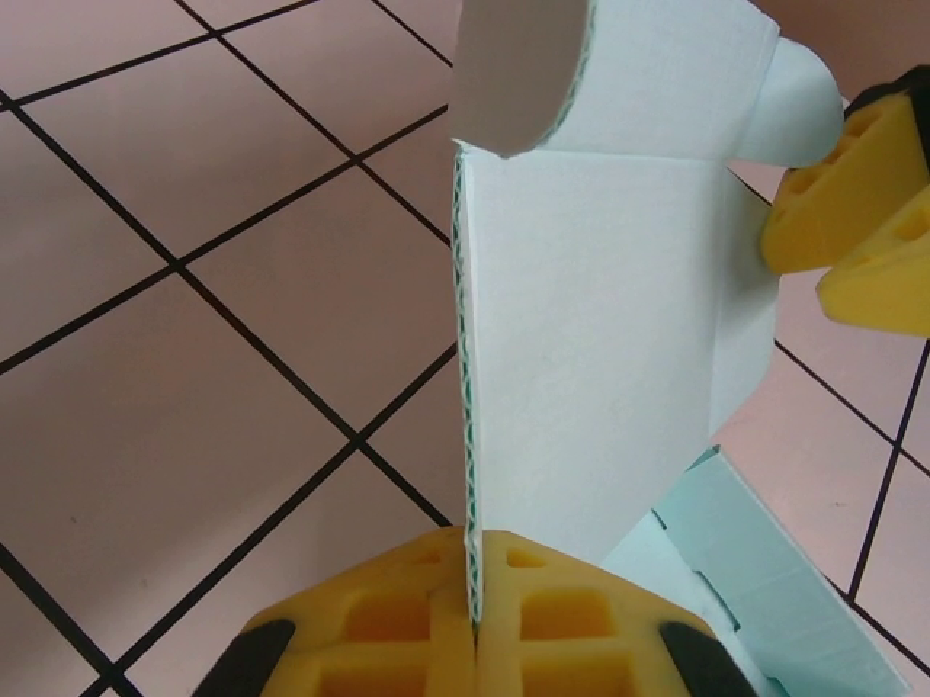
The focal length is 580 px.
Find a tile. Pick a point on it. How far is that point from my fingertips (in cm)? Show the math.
Where the fingertips would meet: pixel (470, 560), depth ≈ 9.4 cm
Tile: pixel (176, 442), depth ≈ 19.6 cm
Forward = object depth − fingertip depth = 19.6 − 9.4 = 10.2 cm
Right of the fingertips ≈ -9.9 cm
Down from the fingertips ≈ -0.3 cm
Distance = √(forward² + right² + down²) = √(10.2² + (-9.9)² + (-0.3)²) = 14.2 cm
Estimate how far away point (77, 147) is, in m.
0.235
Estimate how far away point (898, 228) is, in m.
0.155
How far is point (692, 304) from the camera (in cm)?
15.9
